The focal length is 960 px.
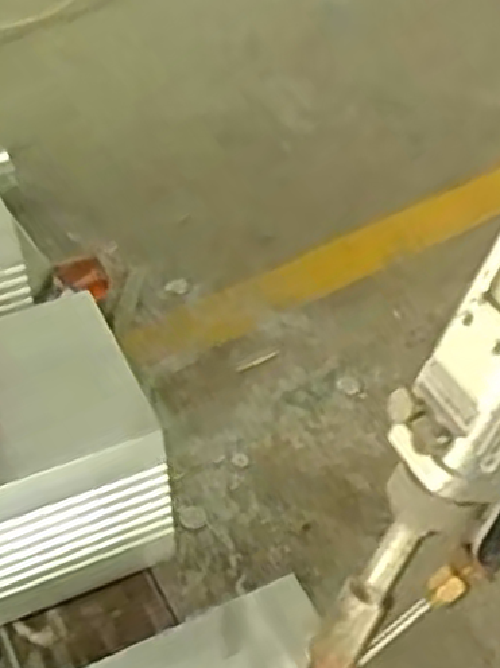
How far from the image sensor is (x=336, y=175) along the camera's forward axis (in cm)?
151.4

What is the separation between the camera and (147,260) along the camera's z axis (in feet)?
4.402

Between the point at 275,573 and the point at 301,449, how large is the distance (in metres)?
0.159

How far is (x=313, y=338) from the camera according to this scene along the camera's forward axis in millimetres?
1235

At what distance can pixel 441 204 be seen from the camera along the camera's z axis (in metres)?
1.413

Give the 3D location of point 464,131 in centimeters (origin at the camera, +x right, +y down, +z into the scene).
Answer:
(35.3, -33.3, 160.3)

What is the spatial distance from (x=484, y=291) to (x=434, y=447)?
4.7 cm

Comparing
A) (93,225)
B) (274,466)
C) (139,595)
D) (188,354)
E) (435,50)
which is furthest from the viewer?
(435,50)

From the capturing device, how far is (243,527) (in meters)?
1.025

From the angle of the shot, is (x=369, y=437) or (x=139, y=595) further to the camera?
(x=369, y=437)

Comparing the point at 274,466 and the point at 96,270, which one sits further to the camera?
the point at 96,270

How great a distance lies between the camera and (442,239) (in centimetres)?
138.0

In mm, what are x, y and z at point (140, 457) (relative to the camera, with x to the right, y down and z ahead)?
(-47, 54, 416)

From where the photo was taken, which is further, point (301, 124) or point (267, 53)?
point (267, 53)

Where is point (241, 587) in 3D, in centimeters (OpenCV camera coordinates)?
(-0.8, 25.9, 97.7)

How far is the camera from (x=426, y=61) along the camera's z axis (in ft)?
5.600

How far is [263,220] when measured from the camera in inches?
56.79

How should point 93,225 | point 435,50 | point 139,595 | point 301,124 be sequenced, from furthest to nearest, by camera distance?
point 435,50 → point 301,124 → point 93,225 → point 139,595

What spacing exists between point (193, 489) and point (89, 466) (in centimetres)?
67.1

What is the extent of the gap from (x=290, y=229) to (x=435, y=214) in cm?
21.5

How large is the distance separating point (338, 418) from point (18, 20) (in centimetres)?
112.5

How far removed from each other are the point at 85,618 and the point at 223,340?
2.515 ft

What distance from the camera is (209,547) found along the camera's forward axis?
39.34 inches
